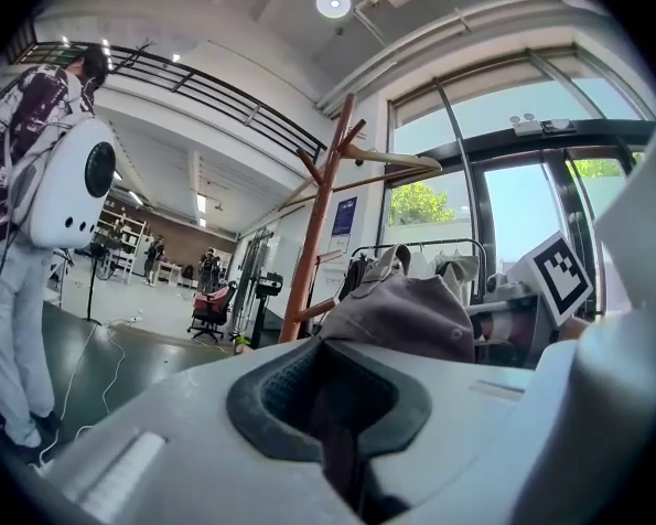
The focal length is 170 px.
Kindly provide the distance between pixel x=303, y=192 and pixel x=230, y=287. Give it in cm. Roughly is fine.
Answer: 219
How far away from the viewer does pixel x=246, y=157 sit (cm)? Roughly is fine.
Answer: 175
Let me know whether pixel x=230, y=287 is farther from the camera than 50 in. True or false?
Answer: True.
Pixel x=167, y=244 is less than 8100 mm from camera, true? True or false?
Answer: True.
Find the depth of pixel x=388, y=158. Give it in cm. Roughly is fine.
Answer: 29
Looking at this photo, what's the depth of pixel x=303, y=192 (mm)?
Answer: 2351
